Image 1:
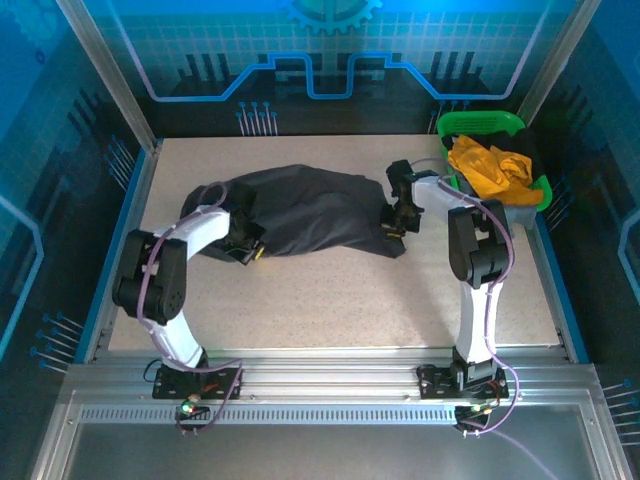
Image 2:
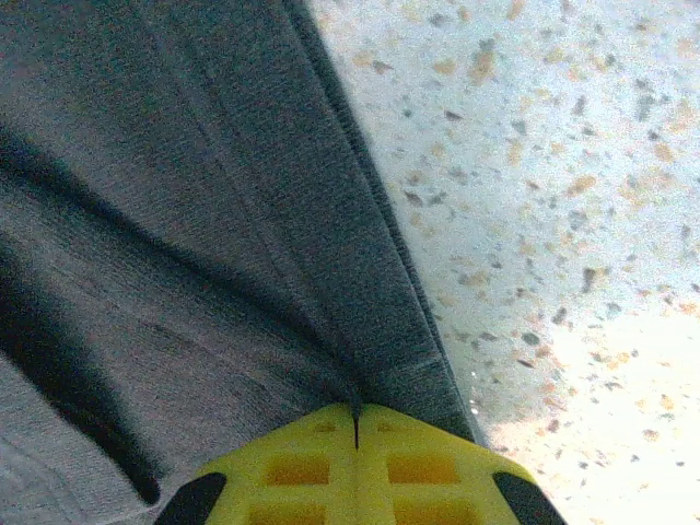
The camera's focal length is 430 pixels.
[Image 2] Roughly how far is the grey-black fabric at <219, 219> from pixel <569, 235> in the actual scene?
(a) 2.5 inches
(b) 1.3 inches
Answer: a
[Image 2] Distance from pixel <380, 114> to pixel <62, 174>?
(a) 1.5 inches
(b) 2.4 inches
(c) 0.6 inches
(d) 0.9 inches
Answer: b
